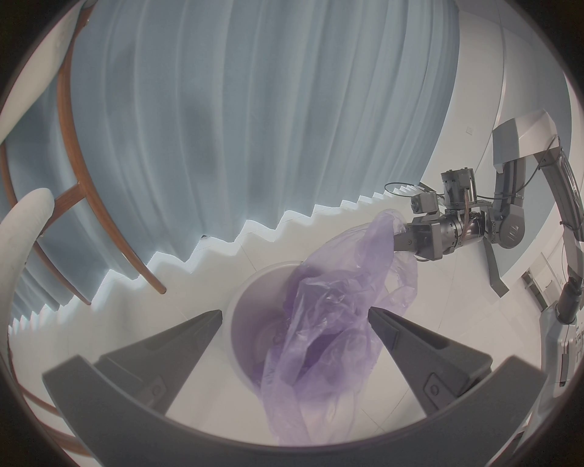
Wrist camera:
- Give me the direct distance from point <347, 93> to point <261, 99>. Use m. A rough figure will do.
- 0.34 meters
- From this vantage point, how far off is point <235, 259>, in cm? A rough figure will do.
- 55 centimeters
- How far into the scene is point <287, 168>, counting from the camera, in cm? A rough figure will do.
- 57 centimeters
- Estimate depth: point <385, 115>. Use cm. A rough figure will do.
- 61 centimeters
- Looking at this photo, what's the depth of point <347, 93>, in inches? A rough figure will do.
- 18 inches
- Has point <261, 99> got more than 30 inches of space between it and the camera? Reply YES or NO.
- NO
